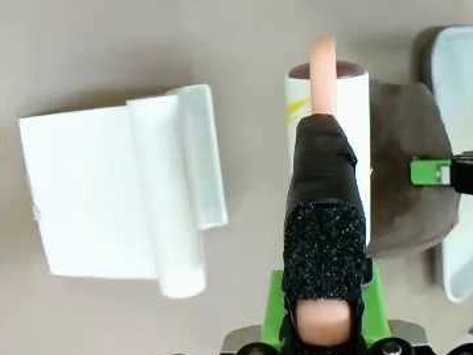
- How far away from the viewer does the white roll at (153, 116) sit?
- About 23.0 cm.
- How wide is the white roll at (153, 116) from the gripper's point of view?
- About 2.6 cm.
